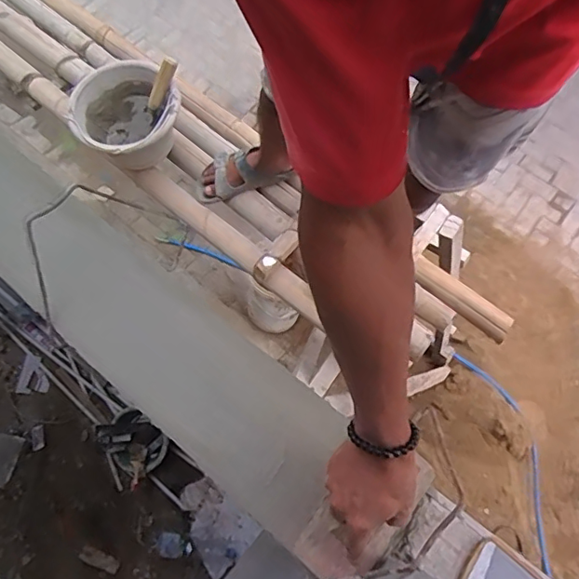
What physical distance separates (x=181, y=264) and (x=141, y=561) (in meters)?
1.27

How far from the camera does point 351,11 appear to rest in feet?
0.79

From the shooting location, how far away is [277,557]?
134.7 cm

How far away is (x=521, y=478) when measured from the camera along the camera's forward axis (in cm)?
216.1

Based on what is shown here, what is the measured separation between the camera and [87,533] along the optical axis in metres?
2.11

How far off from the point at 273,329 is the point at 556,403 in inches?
51.28

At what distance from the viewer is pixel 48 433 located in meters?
2.13

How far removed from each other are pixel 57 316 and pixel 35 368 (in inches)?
67.74

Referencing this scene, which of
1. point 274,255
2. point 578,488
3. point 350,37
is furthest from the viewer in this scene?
point 578,488

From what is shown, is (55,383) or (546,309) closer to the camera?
(55,383)

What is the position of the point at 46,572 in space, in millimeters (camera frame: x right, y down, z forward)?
(-900, 1038, 2010)

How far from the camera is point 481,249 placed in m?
2.66

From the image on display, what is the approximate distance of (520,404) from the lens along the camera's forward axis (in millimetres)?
2362

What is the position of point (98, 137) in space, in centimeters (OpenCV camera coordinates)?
(-43.0, -34.4, 117.0)

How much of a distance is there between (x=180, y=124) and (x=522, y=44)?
89.1 centimetres

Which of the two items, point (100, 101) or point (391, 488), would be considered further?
point (100, 101)

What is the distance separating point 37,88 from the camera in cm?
131.9

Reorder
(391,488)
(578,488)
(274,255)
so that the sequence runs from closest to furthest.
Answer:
(391,488), (274,255), (578,488)

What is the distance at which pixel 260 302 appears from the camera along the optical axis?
7.818 ft

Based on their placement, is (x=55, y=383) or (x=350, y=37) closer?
(x=350, y=37)

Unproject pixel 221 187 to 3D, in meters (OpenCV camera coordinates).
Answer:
(-0.158, -0.236, 1.207)

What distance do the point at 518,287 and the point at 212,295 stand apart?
147.1 cm

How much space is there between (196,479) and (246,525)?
25.0 cm
